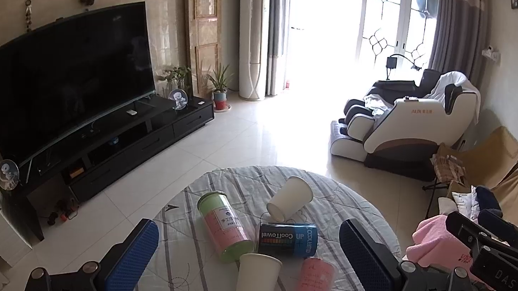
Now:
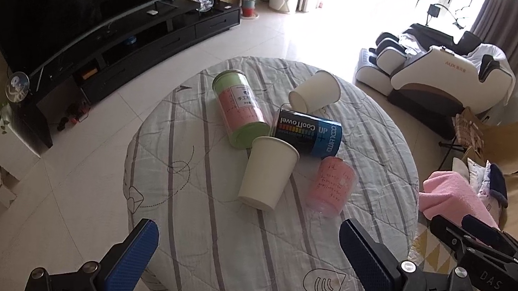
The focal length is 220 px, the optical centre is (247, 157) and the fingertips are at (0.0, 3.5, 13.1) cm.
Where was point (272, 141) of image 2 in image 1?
[257, 257]
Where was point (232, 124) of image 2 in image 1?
[220, 244]
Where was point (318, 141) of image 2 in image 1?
[297, 246]
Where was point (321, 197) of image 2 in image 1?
out of view
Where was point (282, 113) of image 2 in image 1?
[262, 227]
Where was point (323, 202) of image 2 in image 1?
out of view
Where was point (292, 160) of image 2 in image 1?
[276, 269]
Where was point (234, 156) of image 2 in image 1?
[226, 269]
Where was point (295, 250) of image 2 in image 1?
out of view
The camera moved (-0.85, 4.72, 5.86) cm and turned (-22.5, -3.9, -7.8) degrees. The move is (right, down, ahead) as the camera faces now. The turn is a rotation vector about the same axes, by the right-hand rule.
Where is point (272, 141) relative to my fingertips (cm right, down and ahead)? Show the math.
In image 1: (257, 257)
Lens distortion: too large to triangulate
Depth by eye ~ 29.4 cm
Right of the camera = (x - centre x) * depth / focal length = (272 - 247) * 29.4 / 220 = 3.3 cm
Down from the camera = (y - centre y) * depth / focal length = (141 - 157) * 29.4 / 220 = -2.1 cm
From the fingertips = (right, down, depth) - fingertips = (3.3, -2.1, 29.4) - (0.0, 3.5, 13.1) = (3.3, -5.6, 16.3) cm
Would closing now pinch that exact spot? no
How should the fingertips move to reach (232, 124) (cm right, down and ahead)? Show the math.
In image 1: (220, 244)
Lens distortion: too large to triangulate
Depth by eye ~ 32.7 cm
Right of the camera = (x - centre x) * depth / focal length = (232 - 247) * 32.7 / 220 = -2.2 cm
Down from the camera = (y - centre y) * depth / focal length = (124 - 157) * 32.7 / 220 = -4.9 cm
From the fingertips = (right, down, depth) - fingertips = (-2.2, -4.9, 32.7) - (0.0, 3.5, 13.1) = (-2.2, -8.4, 19.6) cm
Would closing now pinch that exact spot? no
